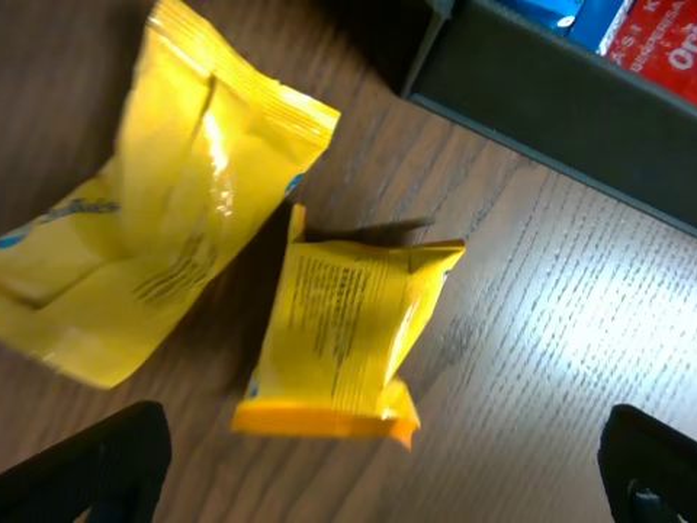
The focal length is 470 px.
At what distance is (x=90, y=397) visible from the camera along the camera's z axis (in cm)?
18.2

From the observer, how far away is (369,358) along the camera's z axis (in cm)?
14.7

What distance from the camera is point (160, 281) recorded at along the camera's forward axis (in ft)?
0.49

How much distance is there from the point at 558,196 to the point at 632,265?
0.04 m

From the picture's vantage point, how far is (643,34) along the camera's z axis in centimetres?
13.3

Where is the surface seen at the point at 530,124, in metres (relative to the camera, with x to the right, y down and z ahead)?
(0.056, -0.042, 0.142)

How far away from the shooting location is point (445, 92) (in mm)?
148

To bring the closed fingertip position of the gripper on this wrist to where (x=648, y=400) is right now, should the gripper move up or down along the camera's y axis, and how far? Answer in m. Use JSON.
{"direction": "down", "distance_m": 0.023}

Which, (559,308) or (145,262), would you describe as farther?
(559,308)

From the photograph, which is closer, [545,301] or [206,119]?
[206,119]

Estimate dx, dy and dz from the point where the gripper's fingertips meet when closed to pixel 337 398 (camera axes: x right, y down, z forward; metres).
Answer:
(-0.009, 0.010, 0.056)

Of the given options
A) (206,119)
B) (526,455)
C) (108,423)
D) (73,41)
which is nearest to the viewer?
(108,423)

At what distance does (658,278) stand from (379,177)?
0.12 metres

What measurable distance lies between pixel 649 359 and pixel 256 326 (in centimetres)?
15.7

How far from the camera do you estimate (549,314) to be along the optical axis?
17.9 centimetres

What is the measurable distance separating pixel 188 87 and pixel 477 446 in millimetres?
165

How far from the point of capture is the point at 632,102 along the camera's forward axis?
3.90 inches

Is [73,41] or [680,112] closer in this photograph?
[680,112]

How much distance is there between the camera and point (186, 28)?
0.13 metres

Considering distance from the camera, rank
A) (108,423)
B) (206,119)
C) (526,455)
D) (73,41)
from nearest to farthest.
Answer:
(108,423), (206,119), (73,41), (526,455)

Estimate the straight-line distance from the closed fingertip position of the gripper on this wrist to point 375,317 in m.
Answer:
0.05

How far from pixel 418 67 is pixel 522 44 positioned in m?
0.04

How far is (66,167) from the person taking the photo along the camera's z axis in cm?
17.0

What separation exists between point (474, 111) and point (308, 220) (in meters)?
0.07

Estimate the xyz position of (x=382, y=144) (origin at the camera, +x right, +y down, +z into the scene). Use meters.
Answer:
(0.013, -0.042, 0.170)

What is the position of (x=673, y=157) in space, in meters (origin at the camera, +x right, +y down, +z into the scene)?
(0.085, -0.027, 0.117)

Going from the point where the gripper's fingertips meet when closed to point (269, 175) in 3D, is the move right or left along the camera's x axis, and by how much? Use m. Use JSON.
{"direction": "left", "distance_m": 0.031}
